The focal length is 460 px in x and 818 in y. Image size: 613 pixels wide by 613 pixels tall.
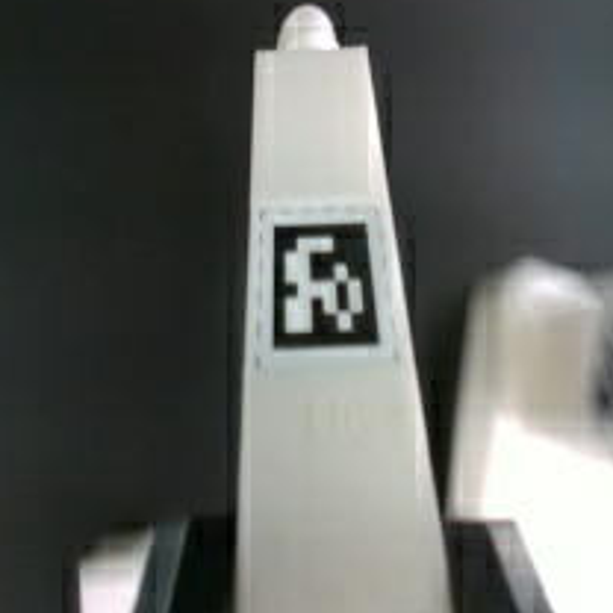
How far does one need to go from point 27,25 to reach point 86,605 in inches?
5.86

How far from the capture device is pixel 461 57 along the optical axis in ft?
0.743

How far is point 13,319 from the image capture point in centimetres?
20.7

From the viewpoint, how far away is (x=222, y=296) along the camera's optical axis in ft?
0.706

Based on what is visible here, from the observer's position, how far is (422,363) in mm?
221

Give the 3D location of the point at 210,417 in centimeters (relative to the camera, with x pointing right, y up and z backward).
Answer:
(-4.4, -2.9, -21.3)

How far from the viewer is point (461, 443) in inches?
8.71

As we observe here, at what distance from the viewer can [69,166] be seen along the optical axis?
21.0 centimetres

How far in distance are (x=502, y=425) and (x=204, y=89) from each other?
166mm

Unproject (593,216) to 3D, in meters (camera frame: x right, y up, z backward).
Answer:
(0.140, 0.025, -0.229)

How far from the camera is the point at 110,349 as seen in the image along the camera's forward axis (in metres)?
0.211

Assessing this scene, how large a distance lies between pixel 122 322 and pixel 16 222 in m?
0.053

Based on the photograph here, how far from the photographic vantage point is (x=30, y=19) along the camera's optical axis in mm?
210

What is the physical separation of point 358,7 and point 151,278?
0.121 metres

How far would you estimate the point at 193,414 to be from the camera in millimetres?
213

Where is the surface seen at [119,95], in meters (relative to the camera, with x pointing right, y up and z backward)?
(-0.086, 0.054, -0.213)

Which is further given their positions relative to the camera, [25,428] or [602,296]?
[602,296]

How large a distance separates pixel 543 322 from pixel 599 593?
78mm

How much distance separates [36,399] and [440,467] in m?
0.185
